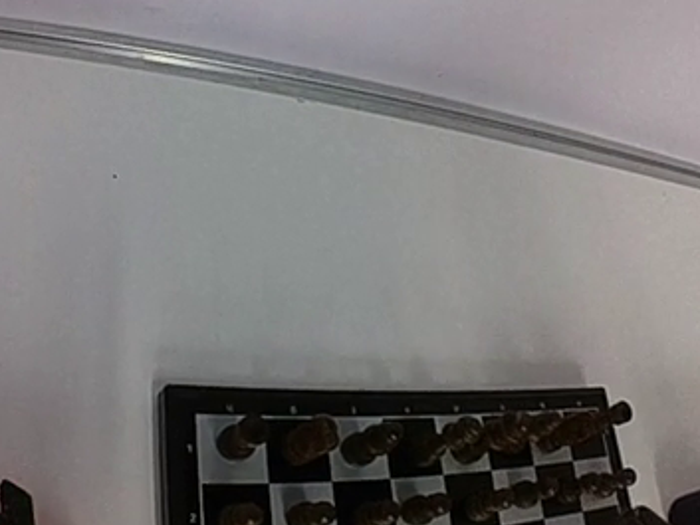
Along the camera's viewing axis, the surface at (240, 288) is 36 cm out.
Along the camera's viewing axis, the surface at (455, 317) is 41 cm out.
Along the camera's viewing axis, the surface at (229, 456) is 29 cm out.
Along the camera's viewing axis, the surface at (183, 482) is 28 cm out.
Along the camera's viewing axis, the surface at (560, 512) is 36 cm out.
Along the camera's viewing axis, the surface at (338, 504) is 31 cm out.
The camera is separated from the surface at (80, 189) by 34 cm.
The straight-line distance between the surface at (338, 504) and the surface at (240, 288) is 12 cm.
